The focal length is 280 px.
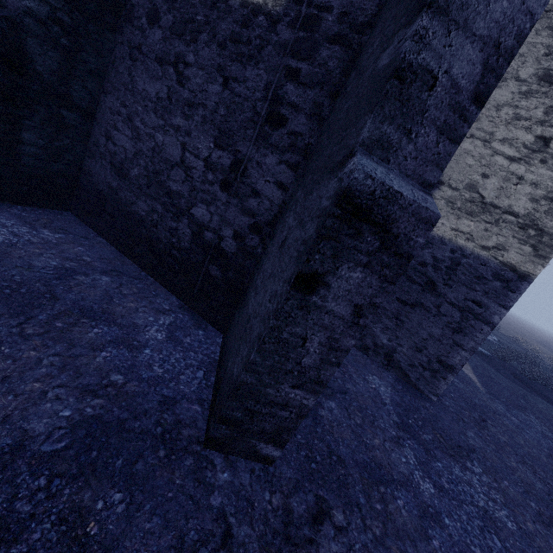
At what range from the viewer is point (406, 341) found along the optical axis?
5.00 meters

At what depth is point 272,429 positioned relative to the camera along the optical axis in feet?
7.05

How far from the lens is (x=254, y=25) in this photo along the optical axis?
320 cm

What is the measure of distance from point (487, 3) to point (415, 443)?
4150 mm

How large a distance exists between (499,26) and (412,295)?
3990 millimetres

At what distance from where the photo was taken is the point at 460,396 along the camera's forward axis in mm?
5703

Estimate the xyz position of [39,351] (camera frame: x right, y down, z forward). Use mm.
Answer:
(-1942, 612, 2264)

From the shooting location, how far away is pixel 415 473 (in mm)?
3010

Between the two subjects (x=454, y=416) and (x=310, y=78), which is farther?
(x=454, y=416)

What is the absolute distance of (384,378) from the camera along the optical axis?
15.7 feet

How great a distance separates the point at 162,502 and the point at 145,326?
1.82m

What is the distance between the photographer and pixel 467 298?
14.9 feet

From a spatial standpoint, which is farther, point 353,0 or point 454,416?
point 454,416

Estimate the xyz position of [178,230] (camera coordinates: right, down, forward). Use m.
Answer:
(-1.38, -0.65, 3.90)

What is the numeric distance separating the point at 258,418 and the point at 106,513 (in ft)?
3.34

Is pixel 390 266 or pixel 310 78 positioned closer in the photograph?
pixel 390 266

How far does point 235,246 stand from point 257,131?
1.39 metres

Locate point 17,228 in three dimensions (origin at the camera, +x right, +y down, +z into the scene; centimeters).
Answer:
(-348, -65, 372)

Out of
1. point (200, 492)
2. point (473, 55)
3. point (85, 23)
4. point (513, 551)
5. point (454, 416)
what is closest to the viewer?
point (473, 55)

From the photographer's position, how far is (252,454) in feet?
7.33

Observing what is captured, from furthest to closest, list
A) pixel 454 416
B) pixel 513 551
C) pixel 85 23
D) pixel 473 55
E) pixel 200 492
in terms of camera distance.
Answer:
pixel 454 416, pixel 85 23, pixel 513 551, pixel 200 492, pixel 473 55

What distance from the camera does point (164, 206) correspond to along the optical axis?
157 inches

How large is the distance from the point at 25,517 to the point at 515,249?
19.4 ft
